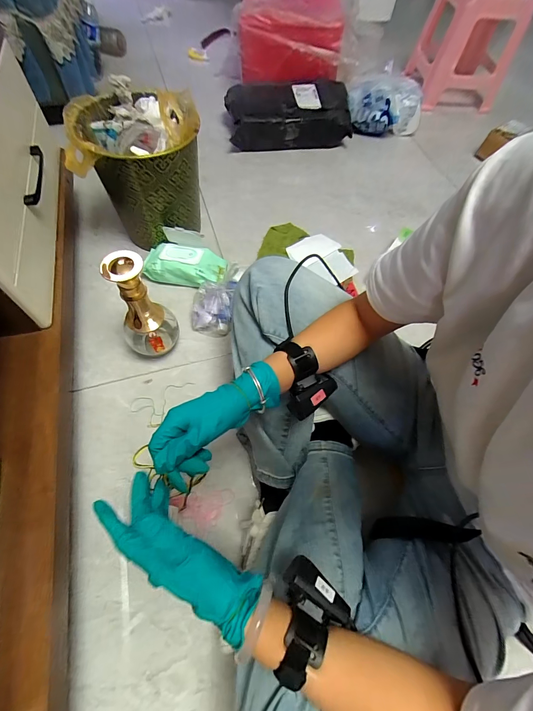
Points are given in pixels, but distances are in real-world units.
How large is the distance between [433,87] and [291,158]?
2.153 feet

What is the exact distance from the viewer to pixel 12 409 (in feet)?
1.527

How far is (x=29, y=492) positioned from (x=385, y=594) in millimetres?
466

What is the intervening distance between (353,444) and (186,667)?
40.0 centimetres

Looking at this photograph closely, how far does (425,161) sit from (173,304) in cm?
101.8

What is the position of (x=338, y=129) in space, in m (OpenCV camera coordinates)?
(0.234, -0.734, 1.031)

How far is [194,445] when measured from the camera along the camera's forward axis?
1.105 ft

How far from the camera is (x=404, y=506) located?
1.541 feet

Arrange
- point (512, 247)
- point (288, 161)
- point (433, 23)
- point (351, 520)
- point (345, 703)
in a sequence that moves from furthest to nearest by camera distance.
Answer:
point (433, 23), point (288, 161), point (351, 520), point (345, 703), point (512, 247)

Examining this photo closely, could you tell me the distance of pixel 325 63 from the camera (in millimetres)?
1052

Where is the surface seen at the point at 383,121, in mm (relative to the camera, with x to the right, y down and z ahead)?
(390, -778, 1055)

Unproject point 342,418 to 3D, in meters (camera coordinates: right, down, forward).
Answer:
(0.124, 0.102, 0.518)

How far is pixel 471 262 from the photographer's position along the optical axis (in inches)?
10.32

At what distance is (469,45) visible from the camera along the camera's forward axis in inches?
46.69

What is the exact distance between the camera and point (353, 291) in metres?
0.774

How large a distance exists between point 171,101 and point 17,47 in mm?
674

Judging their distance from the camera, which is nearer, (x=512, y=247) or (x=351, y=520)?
(x=512, y=247)

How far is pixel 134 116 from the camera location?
68.7 cm

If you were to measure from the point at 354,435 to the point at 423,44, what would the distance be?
5.092 ft

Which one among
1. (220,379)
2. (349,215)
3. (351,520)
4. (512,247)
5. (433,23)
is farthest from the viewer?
(433,23)

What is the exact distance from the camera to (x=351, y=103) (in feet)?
3.328

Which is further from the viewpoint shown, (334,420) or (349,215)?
(349,215)

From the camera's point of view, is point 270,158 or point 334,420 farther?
point 270,158
